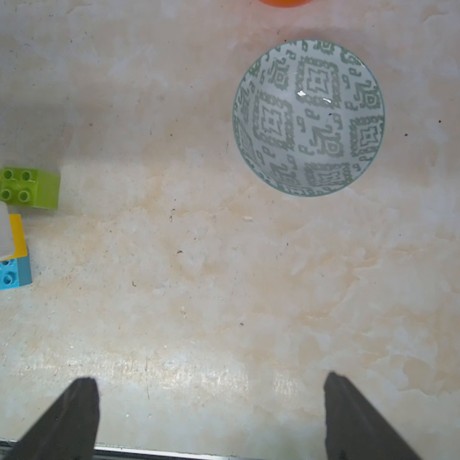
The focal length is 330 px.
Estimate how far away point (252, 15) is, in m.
0.315
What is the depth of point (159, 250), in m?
0.308
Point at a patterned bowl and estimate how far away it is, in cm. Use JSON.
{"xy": [309, 110], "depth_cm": 29.3}
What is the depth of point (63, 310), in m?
0.310
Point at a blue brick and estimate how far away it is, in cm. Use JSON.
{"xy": [10, 274], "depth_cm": 29.2}
